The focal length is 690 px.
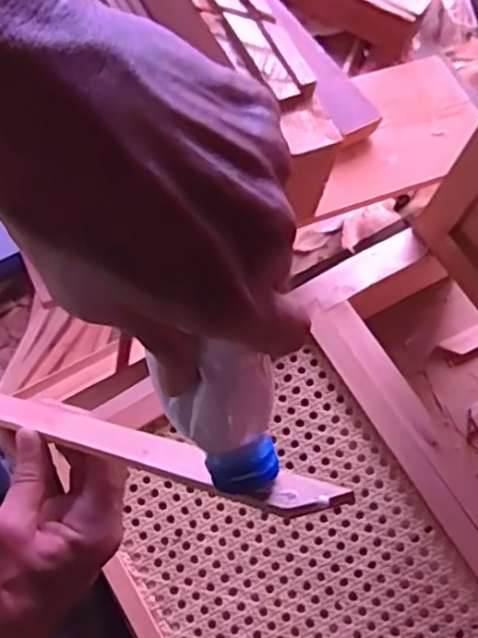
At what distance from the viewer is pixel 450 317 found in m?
0.742

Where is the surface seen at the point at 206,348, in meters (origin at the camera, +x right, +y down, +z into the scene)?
(-0.013, 0.013, 0.267)

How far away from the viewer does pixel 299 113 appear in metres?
0.604

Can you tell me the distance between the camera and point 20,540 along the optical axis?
356mm

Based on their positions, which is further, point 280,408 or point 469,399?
point 469,399

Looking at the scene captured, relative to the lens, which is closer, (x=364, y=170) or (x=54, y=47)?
(x=54, y=47)

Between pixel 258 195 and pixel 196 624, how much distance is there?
440mm

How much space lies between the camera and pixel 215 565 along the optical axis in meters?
0.561

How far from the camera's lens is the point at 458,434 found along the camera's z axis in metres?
0.703

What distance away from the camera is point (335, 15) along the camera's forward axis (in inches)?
32.89

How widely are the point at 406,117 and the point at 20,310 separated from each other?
3.042 feet

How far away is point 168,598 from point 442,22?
1.585 m

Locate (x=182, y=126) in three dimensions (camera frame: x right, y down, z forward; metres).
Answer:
(-0.017, -0.054, 0.207)

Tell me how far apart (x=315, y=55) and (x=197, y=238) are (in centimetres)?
61.2

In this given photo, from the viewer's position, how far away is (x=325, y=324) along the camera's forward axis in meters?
0.628

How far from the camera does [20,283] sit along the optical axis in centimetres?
141.7

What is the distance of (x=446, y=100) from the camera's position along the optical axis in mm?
775

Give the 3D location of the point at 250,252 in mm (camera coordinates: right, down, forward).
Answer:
(3, -19, 217)

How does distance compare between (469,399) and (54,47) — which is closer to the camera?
(54,47)

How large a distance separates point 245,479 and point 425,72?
635mm

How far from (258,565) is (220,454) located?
0.307 metres

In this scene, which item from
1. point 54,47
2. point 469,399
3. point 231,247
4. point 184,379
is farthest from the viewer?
point 469,399

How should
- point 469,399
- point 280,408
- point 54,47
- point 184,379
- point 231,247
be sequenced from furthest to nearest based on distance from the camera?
point 469,399 > point 280,408 > point 184,379 > point 231,247 > point 54,47
